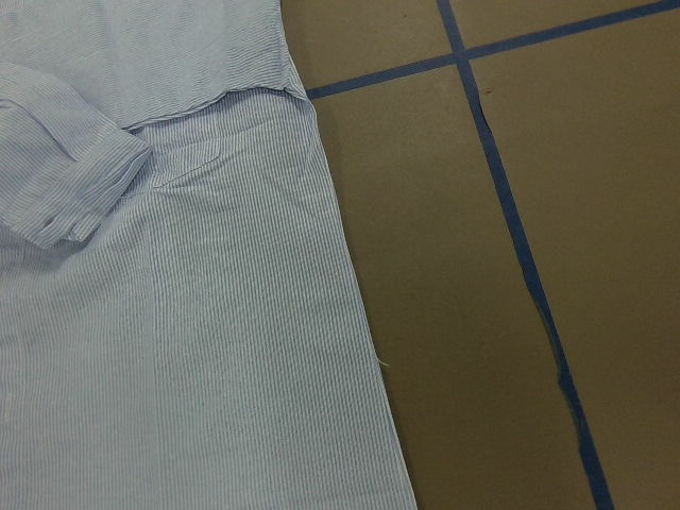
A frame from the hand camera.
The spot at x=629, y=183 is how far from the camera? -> 341 mm
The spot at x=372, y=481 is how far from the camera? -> 308 mm
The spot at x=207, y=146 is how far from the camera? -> 393 mm
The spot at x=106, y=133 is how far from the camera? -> 397 mm
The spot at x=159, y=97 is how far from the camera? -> 414 mm
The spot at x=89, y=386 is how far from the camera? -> 349 mm
